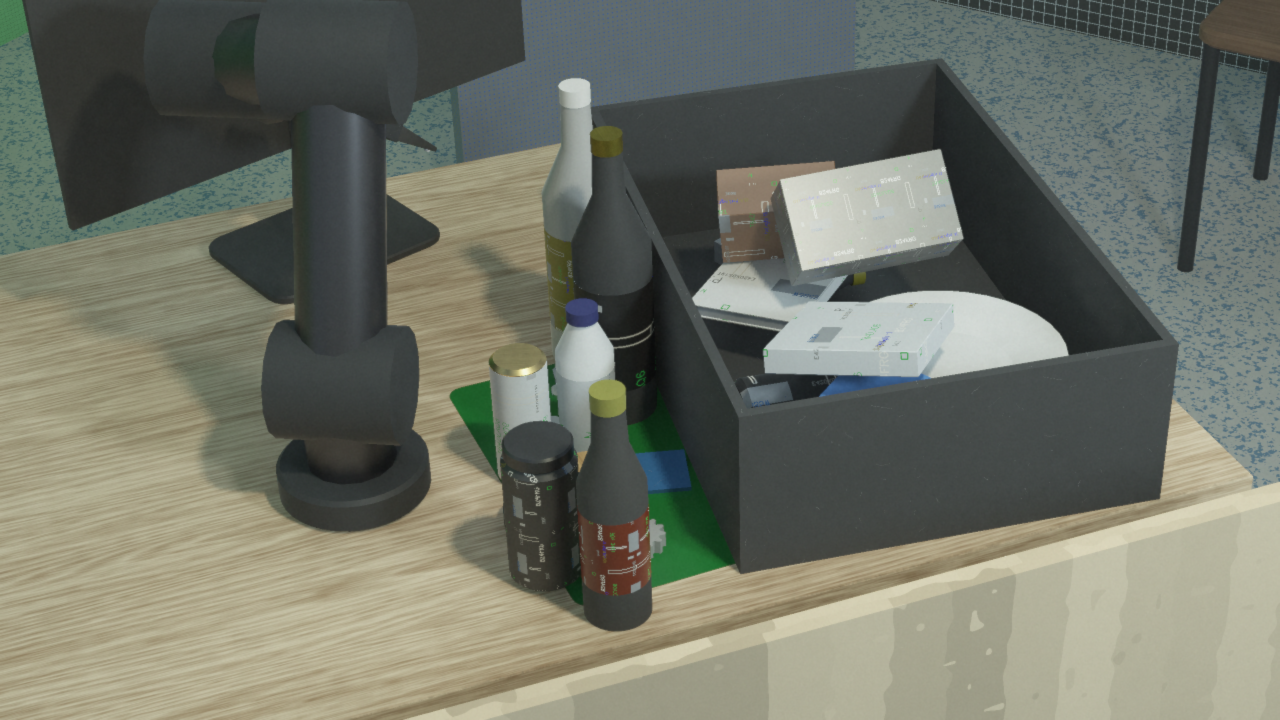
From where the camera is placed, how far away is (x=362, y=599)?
1.920 meters

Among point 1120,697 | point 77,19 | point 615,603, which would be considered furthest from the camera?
point 77,19

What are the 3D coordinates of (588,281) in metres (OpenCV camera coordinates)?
(-0.048, -0.074, 2.044)

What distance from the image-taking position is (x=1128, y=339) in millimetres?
1989

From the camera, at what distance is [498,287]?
7.715ft

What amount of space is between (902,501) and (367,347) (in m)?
0.495

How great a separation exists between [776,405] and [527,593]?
28.1cm

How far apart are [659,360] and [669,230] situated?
1.014 feet

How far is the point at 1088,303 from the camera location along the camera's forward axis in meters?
2.069

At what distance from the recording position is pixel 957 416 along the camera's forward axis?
189.3 centimetres

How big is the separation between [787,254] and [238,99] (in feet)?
1.812

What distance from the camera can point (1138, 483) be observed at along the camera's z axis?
1985 millimetres

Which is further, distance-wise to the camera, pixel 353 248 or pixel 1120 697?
pixel 353 248

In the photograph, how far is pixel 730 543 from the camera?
195.2cm

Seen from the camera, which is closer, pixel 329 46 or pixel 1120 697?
pixel 1120 697

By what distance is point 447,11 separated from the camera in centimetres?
240.8

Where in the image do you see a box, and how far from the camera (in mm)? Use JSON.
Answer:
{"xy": [860, 339], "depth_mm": 1950}

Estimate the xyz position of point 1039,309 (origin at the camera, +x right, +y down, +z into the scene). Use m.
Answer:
(0.403, -0.051, 2.198)
